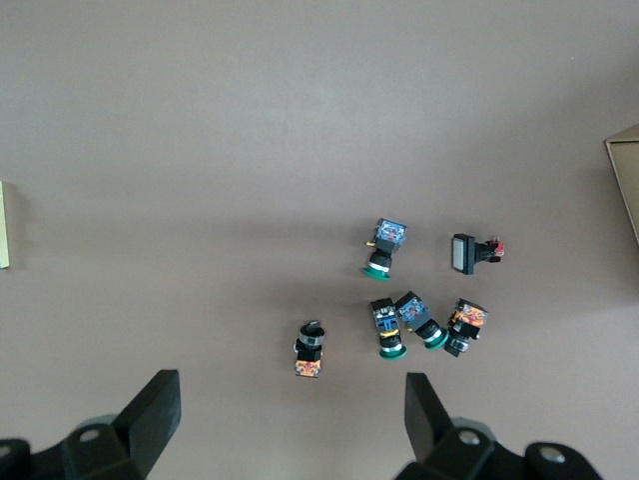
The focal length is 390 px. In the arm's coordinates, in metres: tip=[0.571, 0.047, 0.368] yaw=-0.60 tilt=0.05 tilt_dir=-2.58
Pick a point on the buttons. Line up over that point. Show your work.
Buttons: pixel (385, 319)
Going straight down, the gripper lands at: (317, 240)
Offset right in the image: about 0.093 m
Offset up in the image: about -0.105 m
Image right, in the arm's axes = (cos(yaw), sin(yaw)) = (cos(-0.60), sin(-0.60)) = (0.825, -0.565)
Image up, in the arm's axes = (-sin(yaw), cos(yaw)) = (0.565, 0.825)
Move = offset right * image right + offset up * image up = 0.093 * (0.825, -0.565) + (-0.105) * (0.565, 0.825) = (0.017, -0.139) m
New position = tip + move = (0.571, 0.047) + (0.017, -0.139) = (0.588, -0.092) m
Length of the move = sqrt(0.017^2 + (-0.139)^2) = 0.140 m
Lined up before the move (within 0.02 m)? 0.140 >= 0.02, so no
